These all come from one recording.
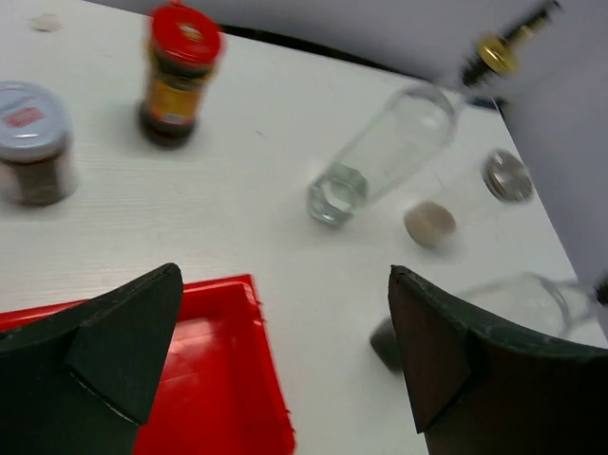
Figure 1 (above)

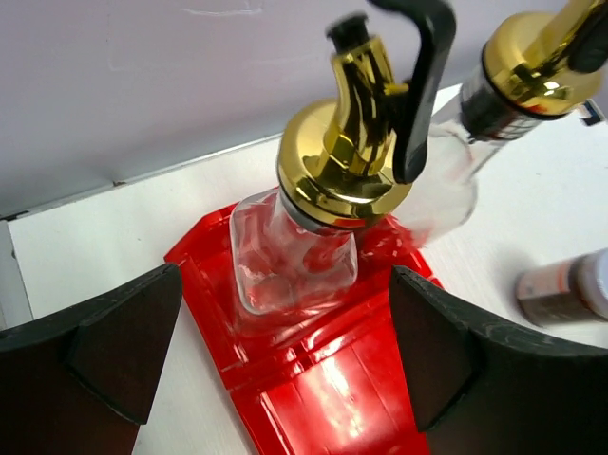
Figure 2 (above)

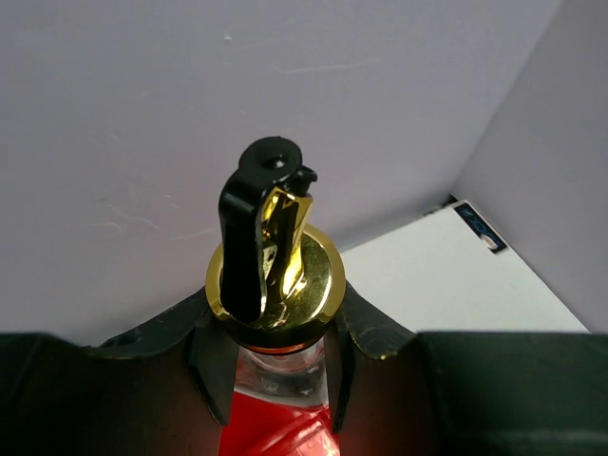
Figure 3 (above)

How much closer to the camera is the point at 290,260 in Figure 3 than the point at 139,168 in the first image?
29.9cm
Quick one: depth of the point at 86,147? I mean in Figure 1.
38.1cm
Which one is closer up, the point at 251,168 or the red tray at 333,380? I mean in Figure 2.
the red tray at 333,380
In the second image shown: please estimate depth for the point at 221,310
28.8cm
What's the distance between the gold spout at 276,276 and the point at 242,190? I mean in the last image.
2.8cm
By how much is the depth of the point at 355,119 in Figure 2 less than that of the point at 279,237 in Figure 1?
33.7cm
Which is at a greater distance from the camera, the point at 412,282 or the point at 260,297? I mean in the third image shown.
the point at 412,282
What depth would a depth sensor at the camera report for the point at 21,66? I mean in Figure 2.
23.9cm
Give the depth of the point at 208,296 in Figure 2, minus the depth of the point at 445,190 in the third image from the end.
-19.8cm
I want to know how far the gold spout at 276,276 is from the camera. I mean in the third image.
9.8cm
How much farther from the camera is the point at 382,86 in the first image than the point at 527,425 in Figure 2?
58.9cm
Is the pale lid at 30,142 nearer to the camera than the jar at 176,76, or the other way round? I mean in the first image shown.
the pale lid
